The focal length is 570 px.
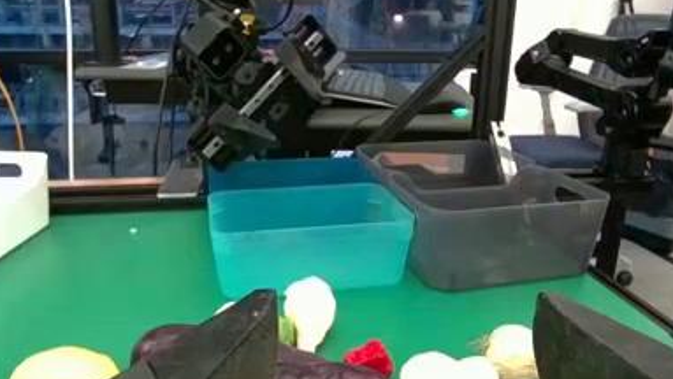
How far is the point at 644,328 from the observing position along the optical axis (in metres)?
0.494

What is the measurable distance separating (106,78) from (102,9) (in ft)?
0.466

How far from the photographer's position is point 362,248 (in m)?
0.543

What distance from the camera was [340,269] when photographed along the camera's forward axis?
54.7cm

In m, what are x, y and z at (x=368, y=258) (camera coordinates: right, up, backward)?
(0.031, -0.067, -0.549)

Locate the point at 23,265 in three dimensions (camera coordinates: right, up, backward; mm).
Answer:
(-333, -82, -613)

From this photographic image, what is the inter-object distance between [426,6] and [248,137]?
143.71 inches

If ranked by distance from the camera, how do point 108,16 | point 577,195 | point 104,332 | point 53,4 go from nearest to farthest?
point 104,332
point 577,195
point 108,16
point 53,4

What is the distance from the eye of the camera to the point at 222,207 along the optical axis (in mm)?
636

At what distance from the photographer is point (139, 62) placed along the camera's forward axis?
1.247 meters

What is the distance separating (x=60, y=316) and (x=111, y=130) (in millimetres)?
873

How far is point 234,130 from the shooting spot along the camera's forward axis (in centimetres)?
56.8

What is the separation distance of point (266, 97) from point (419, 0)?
11.806ft

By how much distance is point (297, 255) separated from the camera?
1.744 ft

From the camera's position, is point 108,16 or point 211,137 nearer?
point 211,137

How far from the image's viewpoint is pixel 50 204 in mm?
777

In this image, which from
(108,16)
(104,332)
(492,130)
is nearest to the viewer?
(104,332)

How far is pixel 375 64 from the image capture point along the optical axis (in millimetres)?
3959

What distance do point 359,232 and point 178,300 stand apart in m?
0.184

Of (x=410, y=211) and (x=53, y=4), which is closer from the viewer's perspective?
(x=410, y=211)

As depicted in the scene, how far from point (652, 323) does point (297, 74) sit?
1.361 ft

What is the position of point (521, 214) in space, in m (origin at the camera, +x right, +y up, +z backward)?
(0.177, -0.025, -0.540)

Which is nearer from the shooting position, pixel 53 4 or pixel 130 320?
pixel 130 320
